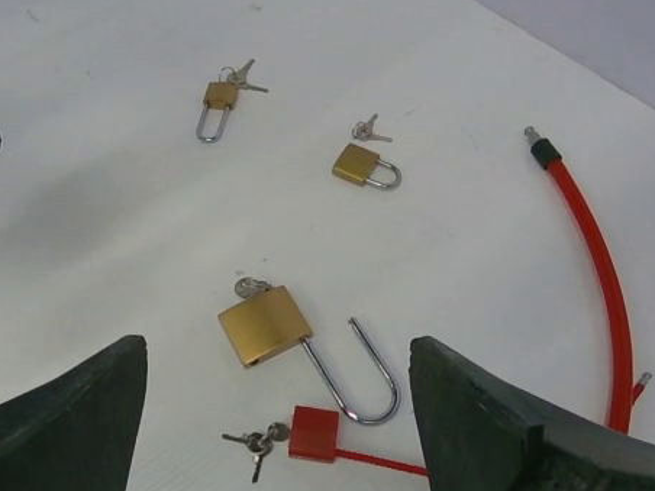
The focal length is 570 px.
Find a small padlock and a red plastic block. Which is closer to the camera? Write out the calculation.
Small padlock: at (267, 325), depth ≈ 41.9 cm
Red plastic block: at (315, 426), depth ≈ 37.8 cm
Compare the depths: 37.8 < 41.9
Closer to the camera: red plastic block
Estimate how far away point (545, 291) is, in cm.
44.9
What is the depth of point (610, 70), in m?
0.569
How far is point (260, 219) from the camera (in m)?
0.491
